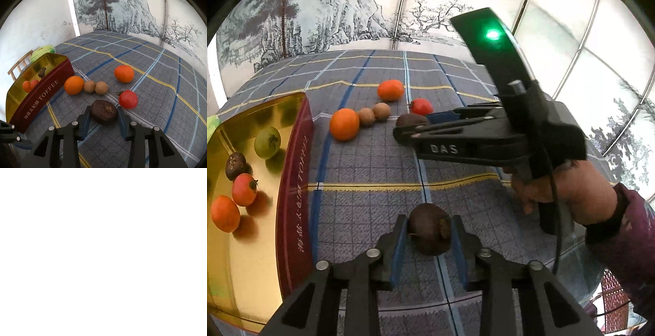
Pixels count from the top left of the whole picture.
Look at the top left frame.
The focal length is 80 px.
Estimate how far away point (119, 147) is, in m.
0.09
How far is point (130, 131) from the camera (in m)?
0.07
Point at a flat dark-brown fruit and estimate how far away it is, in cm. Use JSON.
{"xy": [104, 111], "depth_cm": 10.0}
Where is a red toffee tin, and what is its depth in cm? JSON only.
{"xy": [42, 88], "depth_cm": 12.8}
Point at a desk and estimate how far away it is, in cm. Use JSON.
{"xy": [161, 80], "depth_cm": 16.2}
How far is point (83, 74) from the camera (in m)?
0.19
